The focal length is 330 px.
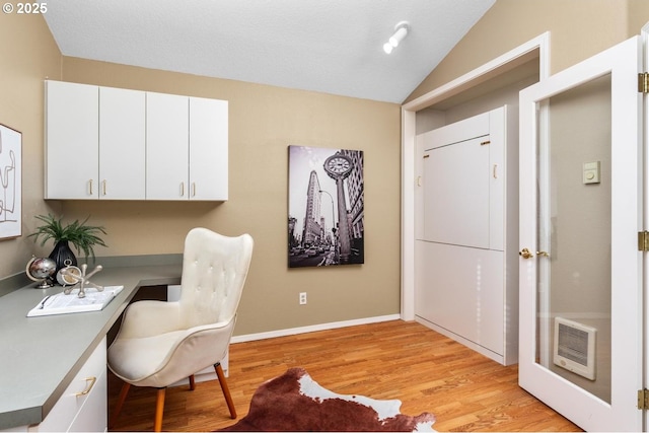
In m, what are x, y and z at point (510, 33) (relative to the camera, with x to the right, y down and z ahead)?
(1.38, -1.36, 2.43)

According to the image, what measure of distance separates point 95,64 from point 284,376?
2787 millimetres

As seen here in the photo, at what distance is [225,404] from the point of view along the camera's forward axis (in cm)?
203

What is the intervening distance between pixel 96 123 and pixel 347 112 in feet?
7.13

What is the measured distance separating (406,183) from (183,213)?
2.27m

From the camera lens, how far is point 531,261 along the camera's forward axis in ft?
7.00

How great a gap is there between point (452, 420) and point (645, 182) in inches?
62.7

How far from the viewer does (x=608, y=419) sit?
167 cm

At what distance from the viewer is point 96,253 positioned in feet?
8.43

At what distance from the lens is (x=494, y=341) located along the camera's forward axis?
2678mm

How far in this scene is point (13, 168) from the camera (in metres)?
1.78

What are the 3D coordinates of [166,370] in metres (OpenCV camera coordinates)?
(-0.73, 0.72, 1.52)

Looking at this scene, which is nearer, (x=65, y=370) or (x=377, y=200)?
(x=65, y=370)

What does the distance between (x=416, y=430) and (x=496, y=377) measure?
962mm

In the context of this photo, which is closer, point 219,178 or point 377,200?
point 219,178

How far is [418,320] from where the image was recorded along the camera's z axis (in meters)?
3.55

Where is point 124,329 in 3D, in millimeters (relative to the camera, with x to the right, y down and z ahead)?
(-1153, 648, 1885)

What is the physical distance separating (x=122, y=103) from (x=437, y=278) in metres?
3.10

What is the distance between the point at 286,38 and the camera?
8.78 feet

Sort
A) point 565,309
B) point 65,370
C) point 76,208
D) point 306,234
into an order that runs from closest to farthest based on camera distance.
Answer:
1. point 65,370
2. point 565,309
3. point 76,208
4. point 306,234

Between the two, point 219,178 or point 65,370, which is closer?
point 65,370

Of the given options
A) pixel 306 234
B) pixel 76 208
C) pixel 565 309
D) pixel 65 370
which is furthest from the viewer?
pixel 306 234

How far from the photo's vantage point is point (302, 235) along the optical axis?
3.17 metres
